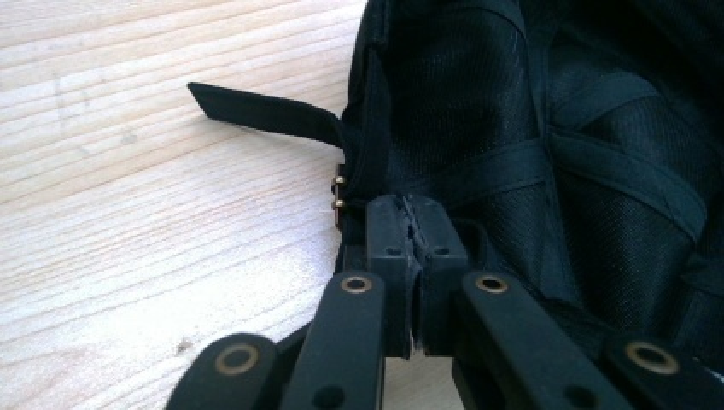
is the spot at (636, 120) closer than 100 mm to the camera
no
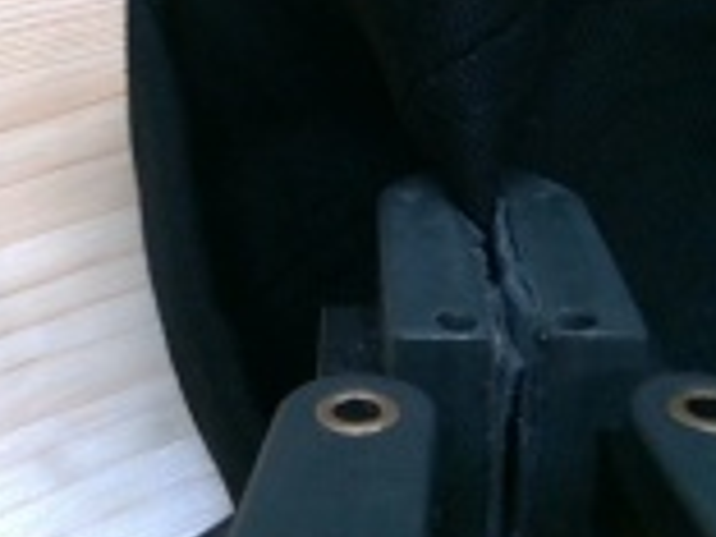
is the spot at (686, 452) closer than 90 mm to the camera
yes
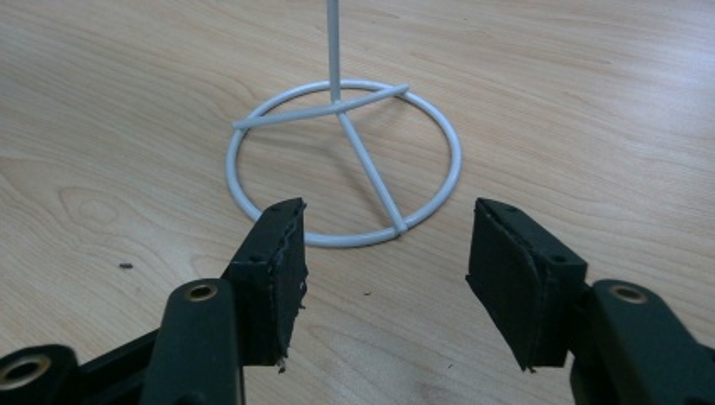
is the spot at (446, 372) closer than 300 mm to the camera
yes
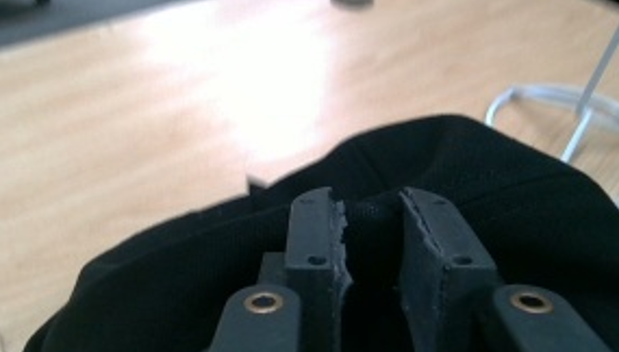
is the spot at (70, 279) closer than 460 mm to the camera
yes
